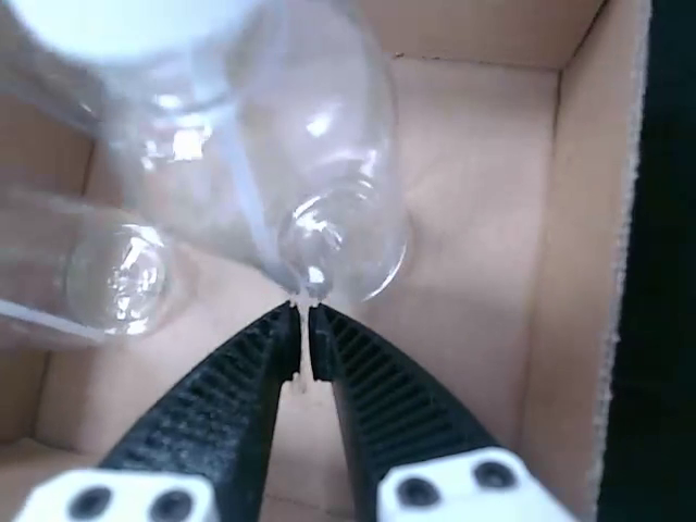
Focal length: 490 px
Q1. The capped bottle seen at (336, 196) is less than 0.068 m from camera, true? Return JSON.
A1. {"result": false}

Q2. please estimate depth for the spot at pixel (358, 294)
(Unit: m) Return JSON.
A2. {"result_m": 0.15}

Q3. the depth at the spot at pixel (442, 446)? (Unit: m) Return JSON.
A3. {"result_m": 0.09}

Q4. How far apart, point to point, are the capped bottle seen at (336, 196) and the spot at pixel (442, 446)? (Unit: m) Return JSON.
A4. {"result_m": 0.08}

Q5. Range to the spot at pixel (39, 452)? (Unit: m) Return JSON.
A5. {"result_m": 0.15}

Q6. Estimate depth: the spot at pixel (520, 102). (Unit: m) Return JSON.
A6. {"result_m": 0.15}

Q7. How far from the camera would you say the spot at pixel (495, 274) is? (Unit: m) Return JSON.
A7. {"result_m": 0.14}

